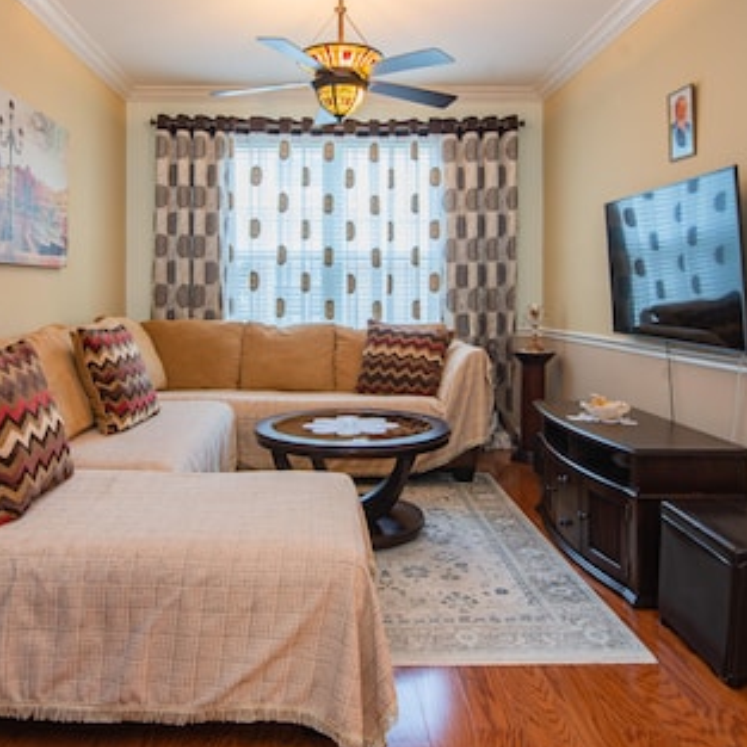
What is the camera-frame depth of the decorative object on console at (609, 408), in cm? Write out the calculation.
Edge pixels: (577, 415), (635, 421)
Real size parallel to the image plane ≈ 25.5 cm
Apparent size = √((635 − 577)² + (421 − 415)²) = 58 px
Focal length ≈ 690 px
Distance = focal length × real size / apparent size = 690 × 25.5 / 58 = 303.4 cm
